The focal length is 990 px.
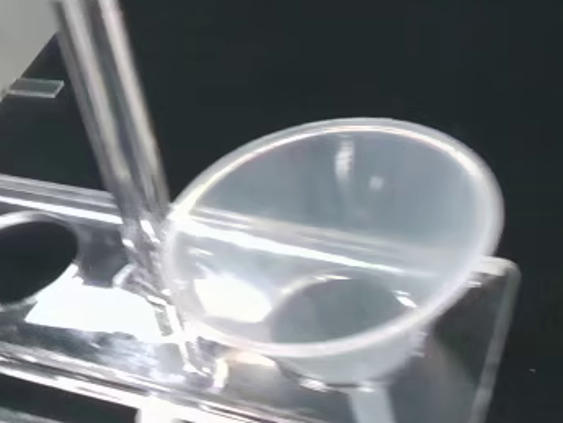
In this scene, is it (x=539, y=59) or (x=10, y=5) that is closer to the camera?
(x=539, y=59)

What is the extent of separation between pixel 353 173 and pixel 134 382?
8.8cm

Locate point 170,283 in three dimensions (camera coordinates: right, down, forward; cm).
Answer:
(-2.9, 1.9, 25.8)

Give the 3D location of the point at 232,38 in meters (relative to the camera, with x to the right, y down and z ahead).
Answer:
(-0.037, -0.130, 0.756)

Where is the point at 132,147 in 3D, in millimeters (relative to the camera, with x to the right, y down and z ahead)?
(-40, -17, 265)

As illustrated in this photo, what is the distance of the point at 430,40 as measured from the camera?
0.721m

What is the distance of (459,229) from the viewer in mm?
262

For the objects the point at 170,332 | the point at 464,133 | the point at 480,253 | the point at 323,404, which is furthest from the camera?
the point at 464,133

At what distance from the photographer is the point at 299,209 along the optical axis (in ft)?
0.994

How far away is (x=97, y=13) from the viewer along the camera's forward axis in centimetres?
23.9

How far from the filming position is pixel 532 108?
0.647m

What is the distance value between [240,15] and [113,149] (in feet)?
1.743

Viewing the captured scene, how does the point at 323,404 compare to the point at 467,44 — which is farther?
the point at 467,44

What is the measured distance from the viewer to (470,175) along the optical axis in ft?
0.863

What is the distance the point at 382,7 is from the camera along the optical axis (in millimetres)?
761

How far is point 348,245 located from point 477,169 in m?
0.055

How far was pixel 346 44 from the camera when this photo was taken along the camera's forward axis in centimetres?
72.9

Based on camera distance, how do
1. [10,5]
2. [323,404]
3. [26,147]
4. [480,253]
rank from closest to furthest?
[480,253]
[323,404]
[26,147]
[10,5]

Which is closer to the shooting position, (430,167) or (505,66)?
(430,167)

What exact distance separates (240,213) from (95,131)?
54mm

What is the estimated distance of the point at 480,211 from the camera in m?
0.253

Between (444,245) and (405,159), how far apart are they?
29 millimetres

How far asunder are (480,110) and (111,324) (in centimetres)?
41.0
